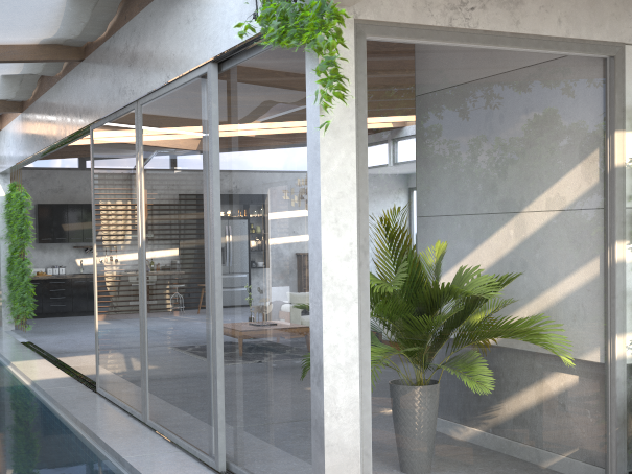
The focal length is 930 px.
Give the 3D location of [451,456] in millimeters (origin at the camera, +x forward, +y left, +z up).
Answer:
(5086, -746, -1210)

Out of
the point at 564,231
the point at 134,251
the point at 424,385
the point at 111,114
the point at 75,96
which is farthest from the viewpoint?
the point at 75,96

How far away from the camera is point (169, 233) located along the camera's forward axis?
7029 millimetres

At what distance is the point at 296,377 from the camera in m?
5.20

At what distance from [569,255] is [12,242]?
12.3 meters

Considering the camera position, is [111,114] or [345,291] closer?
[345,291]

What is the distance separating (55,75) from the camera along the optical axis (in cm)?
1106

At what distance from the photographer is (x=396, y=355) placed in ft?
16.2

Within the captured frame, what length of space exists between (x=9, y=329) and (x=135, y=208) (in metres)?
9.19

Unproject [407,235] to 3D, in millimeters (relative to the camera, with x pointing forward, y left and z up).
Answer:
(4964, -489, 7)

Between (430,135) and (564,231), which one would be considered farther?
(564,231)

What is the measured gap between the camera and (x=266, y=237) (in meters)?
5.55

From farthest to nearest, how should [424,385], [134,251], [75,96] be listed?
[75,96] > [134,251] > [424,385]

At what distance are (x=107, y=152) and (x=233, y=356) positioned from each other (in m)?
3.45

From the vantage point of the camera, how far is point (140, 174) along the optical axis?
7712mm

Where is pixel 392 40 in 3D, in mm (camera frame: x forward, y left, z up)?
(4928, -399, 1034)

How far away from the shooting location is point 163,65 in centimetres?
703

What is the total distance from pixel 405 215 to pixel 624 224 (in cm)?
148

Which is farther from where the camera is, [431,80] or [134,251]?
[134,251]

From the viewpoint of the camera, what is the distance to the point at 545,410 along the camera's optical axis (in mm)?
5369

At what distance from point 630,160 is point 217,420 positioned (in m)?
3.08

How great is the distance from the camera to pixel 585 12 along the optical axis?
5428 millimetres

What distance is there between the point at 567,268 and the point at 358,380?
1518 millimetres
